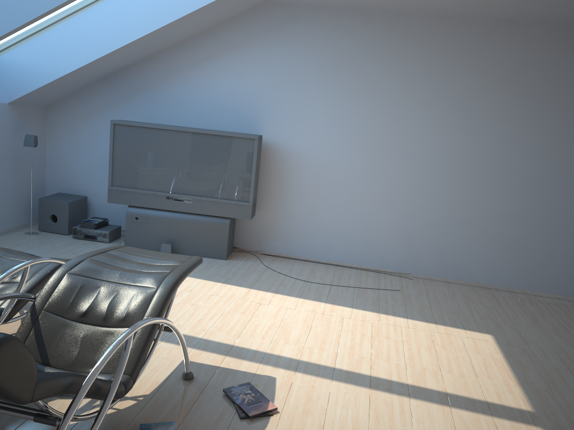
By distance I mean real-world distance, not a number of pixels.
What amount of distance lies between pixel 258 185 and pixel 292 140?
0.68m

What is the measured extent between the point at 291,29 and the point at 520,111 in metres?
2.65

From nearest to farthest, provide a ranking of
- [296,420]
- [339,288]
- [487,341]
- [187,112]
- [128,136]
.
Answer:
[296,420], [487,341], [339,288], [128,136], [187,112]

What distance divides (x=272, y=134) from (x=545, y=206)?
314 cm

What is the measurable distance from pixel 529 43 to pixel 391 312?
3.17 meters

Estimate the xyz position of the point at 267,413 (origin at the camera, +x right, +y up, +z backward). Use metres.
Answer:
(-0.11, -1.13, -2.82)

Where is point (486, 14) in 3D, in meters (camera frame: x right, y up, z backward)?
(2.09, 2.09, -5.19)

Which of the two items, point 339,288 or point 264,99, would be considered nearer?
point 339,288

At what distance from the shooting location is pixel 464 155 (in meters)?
5.49

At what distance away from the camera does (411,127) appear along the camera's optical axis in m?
5.54

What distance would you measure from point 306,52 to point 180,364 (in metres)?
3.77

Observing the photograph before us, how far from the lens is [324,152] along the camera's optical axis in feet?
18.9

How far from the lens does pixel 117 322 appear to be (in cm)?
261

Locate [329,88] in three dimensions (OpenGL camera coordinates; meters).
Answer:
(0.49, 1.44, -5.63)

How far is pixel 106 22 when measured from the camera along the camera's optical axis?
526 cm

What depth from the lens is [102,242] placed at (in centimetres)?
591

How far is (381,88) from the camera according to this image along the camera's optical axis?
5529 mm

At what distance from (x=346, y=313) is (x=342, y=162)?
1960mm

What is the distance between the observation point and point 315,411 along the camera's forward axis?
2.91 meters

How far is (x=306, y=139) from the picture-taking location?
5.77 meters

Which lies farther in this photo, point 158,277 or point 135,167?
point 135,167

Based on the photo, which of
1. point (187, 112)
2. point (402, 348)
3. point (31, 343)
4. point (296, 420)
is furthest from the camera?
point (187, 112)

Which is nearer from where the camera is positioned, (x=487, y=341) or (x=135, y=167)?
(x=487, y=341)
